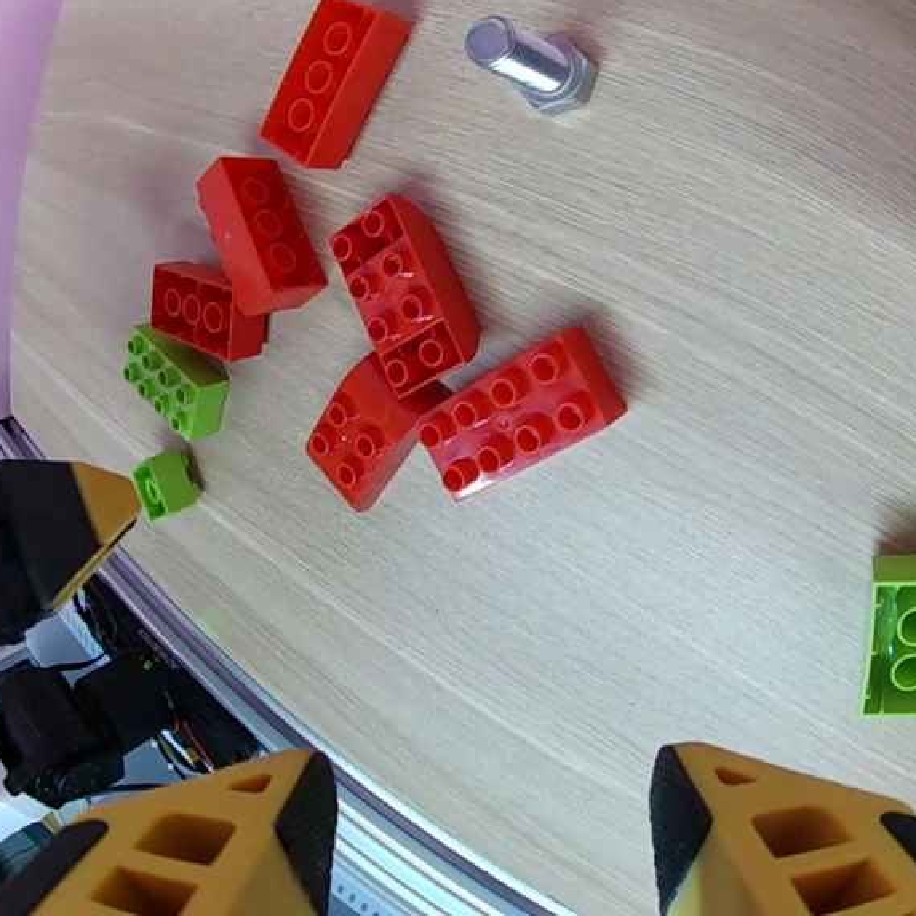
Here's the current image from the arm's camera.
Side of the bolt with respect to the end effector: left or right?
A. right
B. left
Answer: A
In this camera frame, is the bolt above or below where the gripper is pointing, i.e. should it move up or down?
A. up
B. down
Answer: A
the depth at the bolt?
A. 16.1 centimeters
B. 31.2 centimeters
C. 116.4 centimeters
D. 60.2 centimeters
Answer: A
